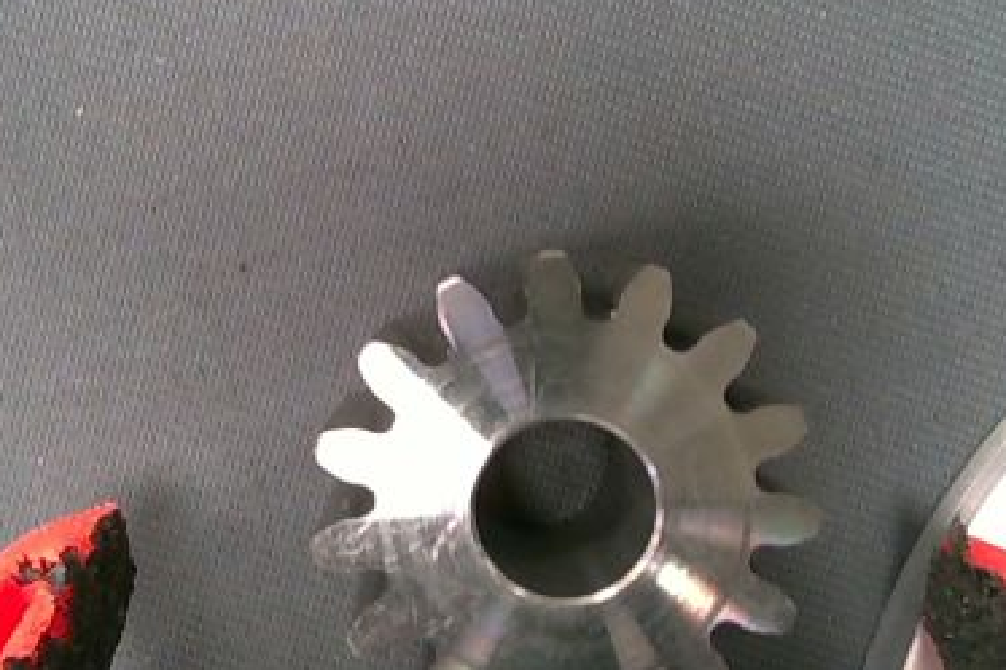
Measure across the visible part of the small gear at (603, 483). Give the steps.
True size ≈ 3.4 cm
Edge pixels: (386, 586), (768, 406)
Size in the image = √((768 − 386)² + (586 − 406)²) = 422 px
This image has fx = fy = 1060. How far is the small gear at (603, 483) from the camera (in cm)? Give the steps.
Distance from the camera = focal length × true size ÷ size in the image = 1060 × 3.4 ÷ 422 = 8.5 cm
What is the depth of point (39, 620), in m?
0.080
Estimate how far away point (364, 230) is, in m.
0.109
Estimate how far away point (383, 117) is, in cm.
10.8
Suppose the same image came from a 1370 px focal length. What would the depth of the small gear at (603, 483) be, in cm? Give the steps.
Distance from the camera = focal length × true size ÷ size in the image = 1370 × 3.4 ÷ 422 = 11.0 cm
